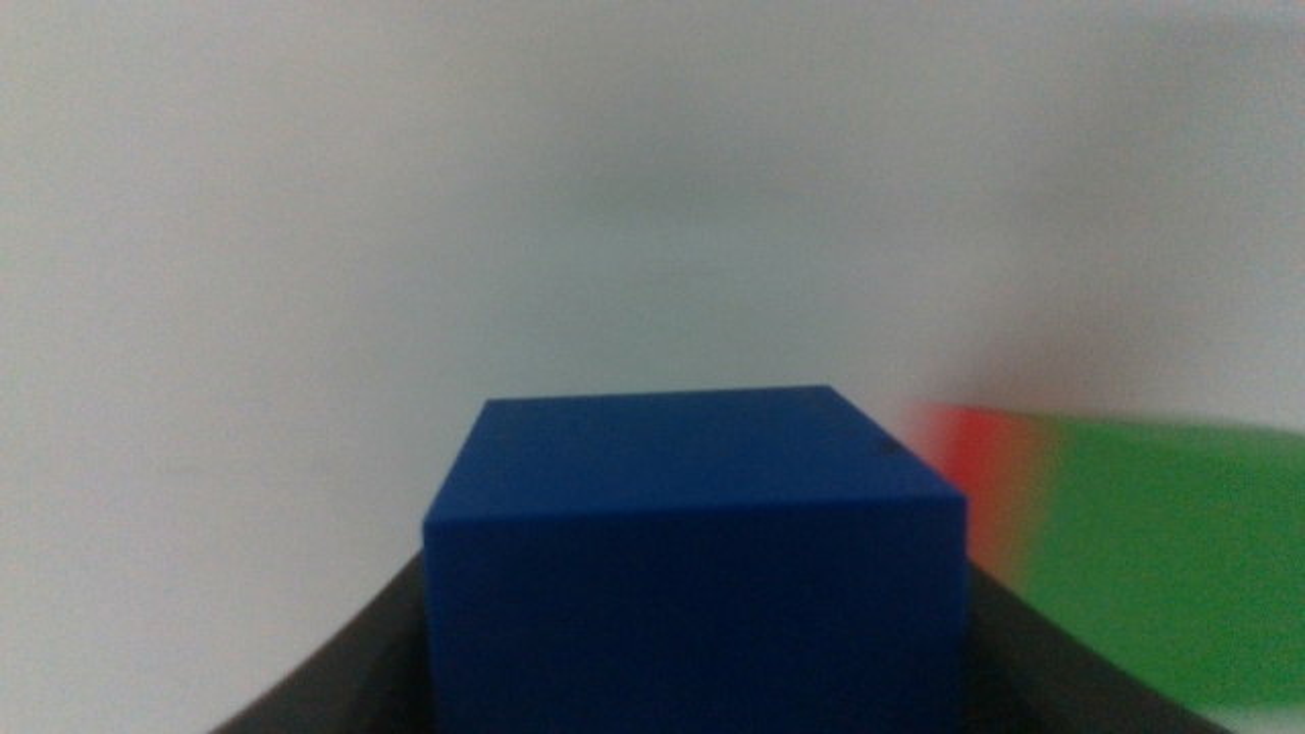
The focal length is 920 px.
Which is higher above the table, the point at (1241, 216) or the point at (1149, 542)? the point at (1149, 542)
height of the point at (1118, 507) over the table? 88 millimetres
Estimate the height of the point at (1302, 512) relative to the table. 103 millimetres
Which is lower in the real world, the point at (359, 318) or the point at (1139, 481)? the point at (359, 318)
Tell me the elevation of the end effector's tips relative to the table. 116 millimetres
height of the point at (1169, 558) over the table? 95 millimetres
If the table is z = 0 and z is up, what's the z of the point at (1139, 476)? 90 millimetres
